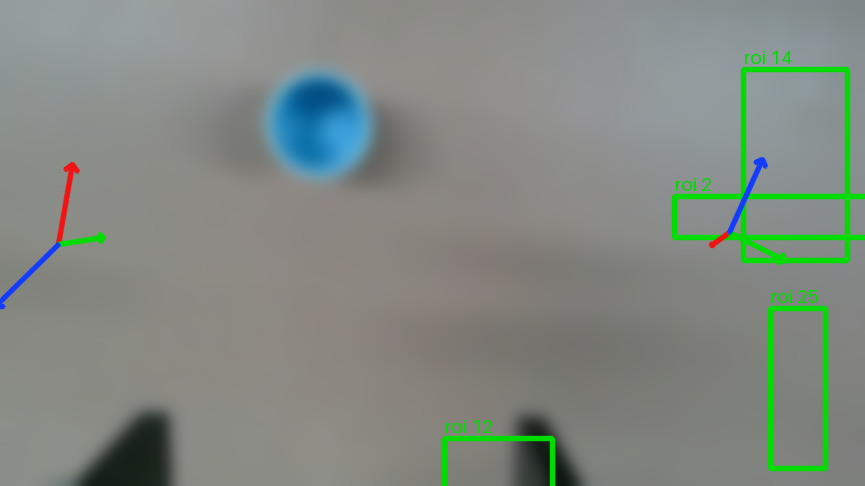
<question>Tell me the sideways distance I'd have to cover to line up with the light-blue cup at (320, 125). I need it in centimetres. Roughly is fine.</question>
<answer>5 centimeters left</answer>
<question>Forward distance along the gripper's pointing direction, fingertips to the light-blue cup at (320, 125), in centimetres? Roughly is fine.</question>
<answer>Roughly 40 centimeters</answer>
